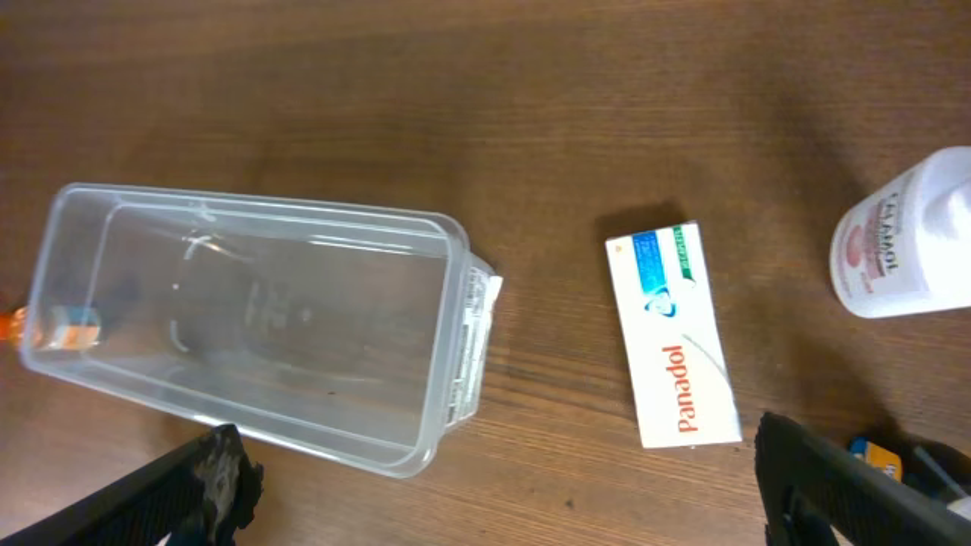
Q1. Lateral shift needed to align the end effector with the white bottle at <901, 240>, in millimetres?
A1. Right 169 mm

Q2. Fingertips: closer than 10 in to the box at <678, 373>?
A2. Yes

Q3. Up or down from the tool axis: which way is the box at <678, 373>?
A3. Down

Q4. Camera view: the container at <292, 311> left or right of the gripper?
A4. Left

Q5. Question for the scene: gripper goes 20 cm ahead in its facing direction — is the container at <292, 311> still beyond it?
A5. Yes

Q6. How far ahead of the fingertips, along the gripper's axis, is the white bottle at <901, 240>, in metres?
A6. ~0.113 m

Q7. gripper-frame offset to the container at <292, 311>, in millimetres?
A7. Left 153 mm, down 121 mm, forward 271 mm

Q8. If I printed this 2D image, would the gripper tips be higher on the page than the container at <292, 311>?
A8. No

